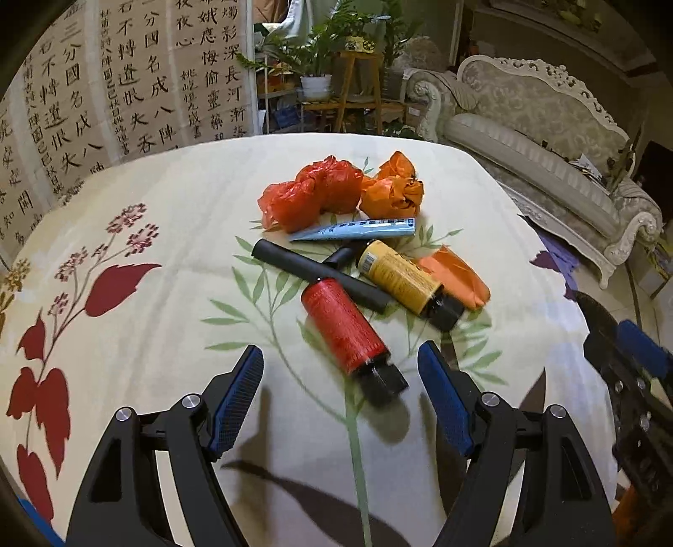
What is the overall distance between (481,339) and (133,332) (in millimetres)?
226

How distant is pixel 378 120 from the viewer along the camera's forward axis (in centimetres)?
116.4

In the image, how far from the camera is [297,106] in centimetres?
125.8

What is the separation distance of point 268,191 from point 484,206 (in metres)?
0.21

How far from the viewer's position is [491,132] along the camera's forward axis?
1.12m

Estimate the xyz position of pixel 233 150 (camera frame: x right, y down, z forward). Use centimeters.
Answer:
(-14.7, -18.2, 30.1)

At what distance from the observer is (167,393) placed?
110 millimetres

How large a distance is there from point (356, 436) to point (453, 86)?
1.84m

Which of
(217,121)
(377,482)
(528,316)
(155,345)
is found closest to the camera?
(377,482)

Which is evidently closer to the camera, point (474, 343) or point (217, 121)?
point (474, 343)

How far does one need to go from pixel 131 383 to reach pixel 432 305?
0.608ft

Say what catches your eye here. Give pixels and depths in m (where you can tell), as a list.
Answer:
- black tube [319,275]
- crumpled red bag [313,193]: 0.174 m
- blue tube [357,229]: 0.168 m
- flat orange wrapper [457,275]: 0.155 m
- flowered tablecloth [125,337]: 0.126 m
- yellow bottle [399,279]: 0.144 m

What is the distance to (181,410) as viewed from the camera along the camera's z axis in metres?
0.06

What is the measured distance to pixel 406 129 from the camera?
4.388ft

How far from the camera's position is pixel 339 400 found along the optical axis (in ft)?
0.39

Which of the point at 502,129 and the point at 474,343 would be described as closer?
the point at 474,343

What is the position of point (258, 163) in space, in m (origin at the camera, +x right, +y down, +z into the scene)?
(-0.096, -0.141, 0.272)

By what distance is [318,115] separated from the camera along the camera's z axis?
1376 mm
